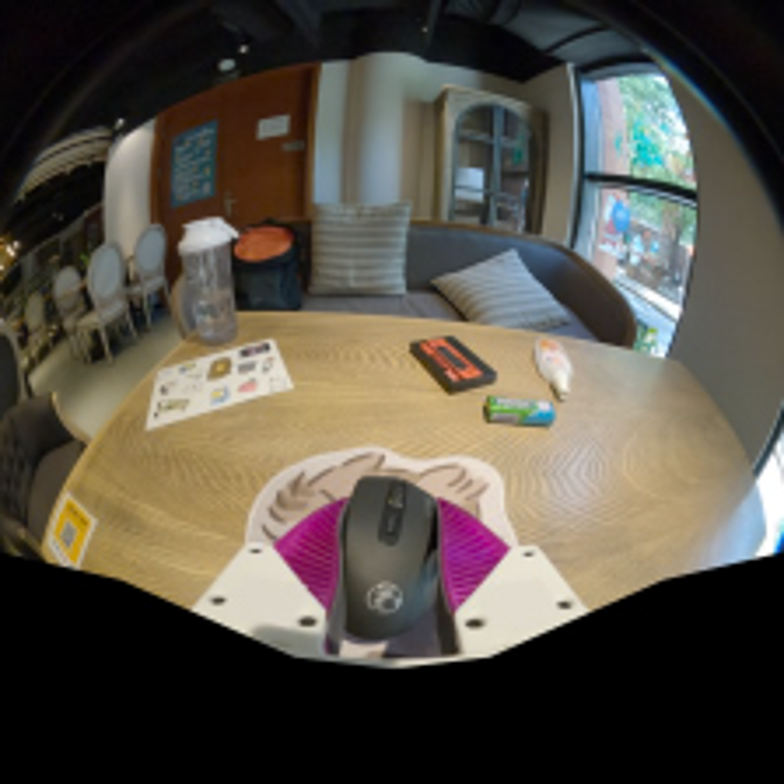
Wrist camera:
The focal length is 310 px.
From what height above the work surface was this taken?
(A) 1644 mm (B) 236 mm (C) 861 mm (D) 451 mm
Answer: B
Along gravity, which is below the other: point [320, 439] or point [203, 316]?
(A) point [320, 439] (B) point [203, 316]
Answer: A
